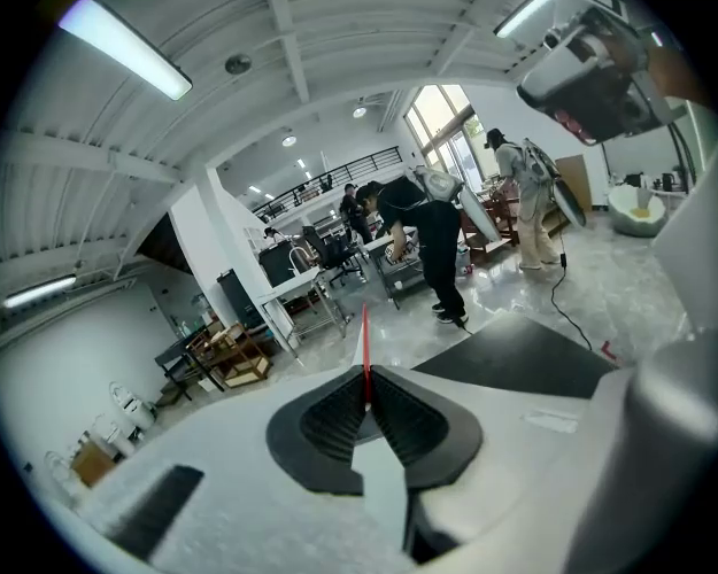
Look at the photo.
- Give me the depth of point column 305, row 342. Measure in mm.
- It's about 2243 mm away.
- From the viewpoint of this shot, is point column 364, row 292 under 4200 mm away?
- yes
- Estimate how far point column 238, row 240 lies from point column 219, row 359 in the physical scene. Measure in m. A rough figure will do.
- Just about 1.51 m.
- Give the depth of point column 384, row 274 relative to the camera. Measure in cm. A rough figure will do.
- Close to 203 cm.
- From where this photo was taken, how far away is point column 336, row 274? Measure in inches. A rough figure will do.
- About 129 in from the camera.
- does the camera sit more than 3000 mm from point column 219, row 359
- no
